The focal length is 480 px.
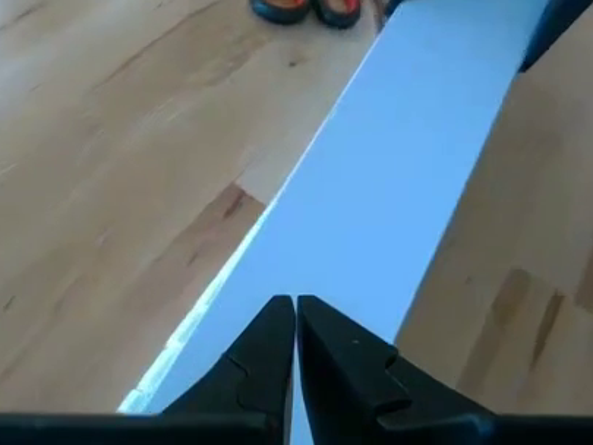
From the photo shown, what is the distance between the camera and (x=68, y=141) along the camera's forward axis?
219 millimetres

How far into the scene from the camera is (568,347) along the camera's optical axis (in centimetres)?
22.6

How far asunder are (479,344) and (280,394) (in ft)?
0.58

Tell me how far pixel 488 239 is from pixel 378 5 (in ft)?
0.59

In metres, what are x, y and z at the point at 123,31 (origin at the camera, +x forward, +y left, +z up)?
(0.264, 0.099, 0.109)

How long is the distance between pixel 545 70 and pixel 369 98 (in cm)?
22.9

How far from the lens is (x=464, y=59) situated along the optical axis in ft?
0.58

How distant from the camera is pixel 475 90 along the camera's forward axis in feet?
0.56

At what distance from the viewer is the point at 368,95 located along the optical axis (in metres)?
0.16

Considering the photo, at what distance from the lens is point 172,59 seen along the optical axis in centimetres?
26.2

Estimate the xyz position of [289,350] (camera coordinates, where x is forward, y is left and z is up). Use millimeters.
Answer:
(76, 1, -21)

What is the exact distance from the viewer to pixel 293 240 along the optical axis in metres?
0.13

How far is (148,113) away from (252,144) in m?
0.06

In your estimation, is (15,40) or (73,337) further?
(15,40)

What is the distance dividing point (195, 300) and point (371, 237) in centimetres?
8.9

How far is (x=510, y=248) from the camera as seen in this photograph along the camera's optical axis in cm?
24.8

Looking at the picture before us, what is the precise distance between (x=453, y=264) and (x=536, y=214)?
6.4cm

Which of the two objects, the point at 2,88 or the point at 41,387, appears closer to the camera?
the point at 41,387

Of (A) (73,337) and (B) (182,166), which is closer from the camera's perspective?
(A) (73,337)

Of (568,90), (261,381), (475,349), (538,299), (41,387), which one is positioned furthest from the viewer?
(568,90)

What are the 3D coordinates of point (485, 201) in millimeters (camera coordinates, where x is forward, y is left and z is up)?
(260, -98, 11)

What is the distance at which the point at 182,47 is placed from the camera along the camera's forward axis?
0.27 m

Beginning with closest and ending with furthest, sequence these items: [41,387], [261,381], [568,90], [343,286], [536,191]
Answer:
[261,381] → [343,286] → [41,387] → [536,191] → [568,90]
